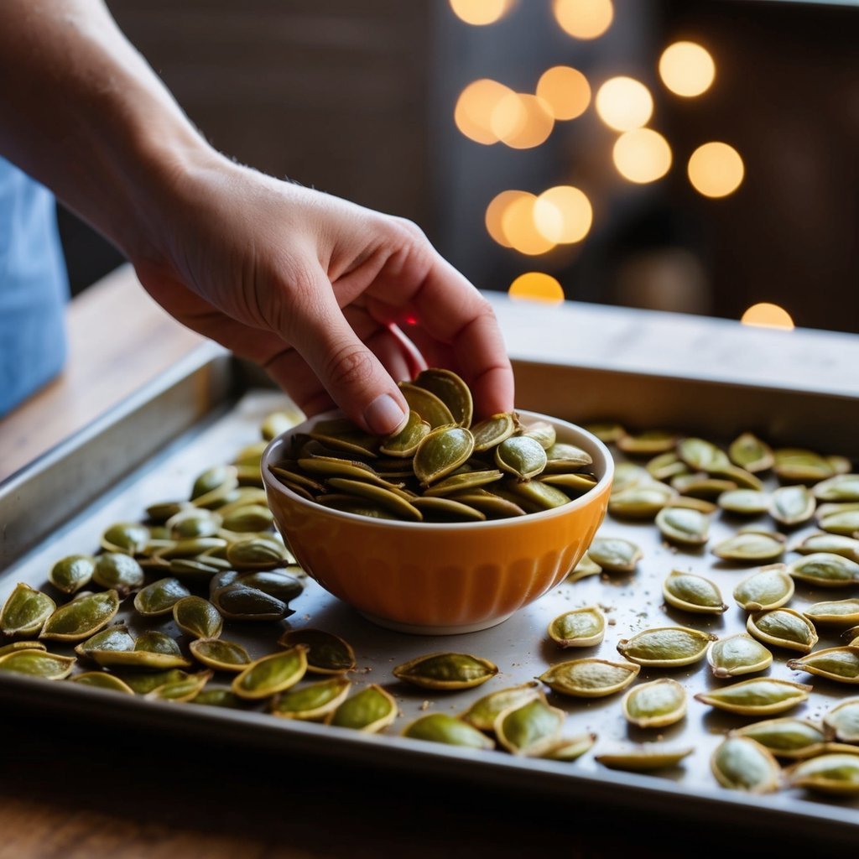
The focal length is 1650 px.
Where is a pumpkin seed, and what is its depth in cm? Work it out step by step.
Location: (757, 695)
Edges: (695, 700), (811, 689)
Apparent size = √((811 - 695)² + (700 - 689)²) = 117 px
Physical size ≈ 3.3 cm
Depth = focal length × physical size / apparent size = 1650 × 3.3 / 117 = 46.5 cm
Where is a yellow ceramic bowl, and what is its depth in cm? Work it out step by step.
Location: (439, 552)
Edges: (295, 555), (589, 542)
Apparent size = √((589 - 295)² + (555 - 542)²) = 294 px
Physical size ≈ 8.7 cm
Depth = focal length × physical size / apparent size = 1650 × 8.7 / 294 = 48.8 cm
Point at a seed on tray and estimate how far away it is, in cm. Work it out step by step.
Location: (445, 671)
Edges: (393, 672), (497, 670)
Apparent size = √((497 - 393)² + (672 - 670)²) = 104 px
Physical size ≈ 3.0 cm
Depth = focal length × physical size / apparent size = 1650 × 3.0 / 104 = 47.6 cm
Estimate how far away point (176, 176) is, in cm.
56.0
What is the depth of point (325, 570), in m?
0.499
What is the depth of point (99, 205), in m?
0.610
